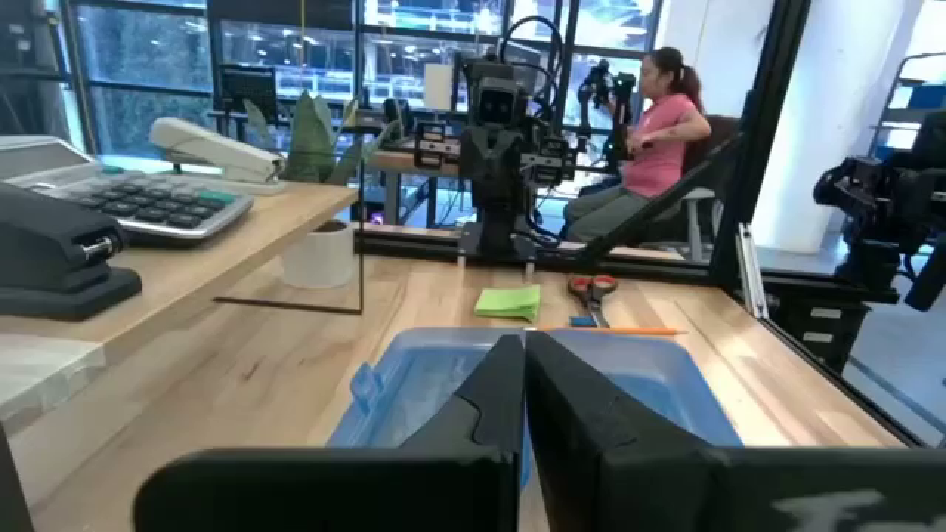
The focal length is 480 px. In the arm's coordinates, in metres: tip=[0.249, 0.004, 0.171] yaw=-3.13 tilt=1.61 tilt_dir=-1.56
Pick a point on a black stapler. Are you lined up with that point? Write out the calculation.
Black stapler: at (61, 238)
Going straight down, the gripper lands: below the image
Offset right in the image ≈ -0.172 m
Offset up in the image ≈ 0.081 m
Image right, in the arm's axes = (cos(yaw), sin(yaw)) = (cos(-3.13), sin(-3.13)) = (-1.000, -0.012)
Image up, in the arm's axes = (-sin(yaw), cos(yaw)) = (0.012, -1.000)
Move = offset right × image right + offset up × image up = -0.172 × (-1.000, -0.012) + 0.081 × (0.012, -1.000) = (0.173, -0.079) m
Goal = tip + move = (0.249, 0.004) + (0.173, -0.079) = (0.422, -0.075) m
Distance to move = √(0.173² + (-0.079)²) = 0.190 m
Lined up (within 0.02 m)? 0.190 ≥ 0.02, so no
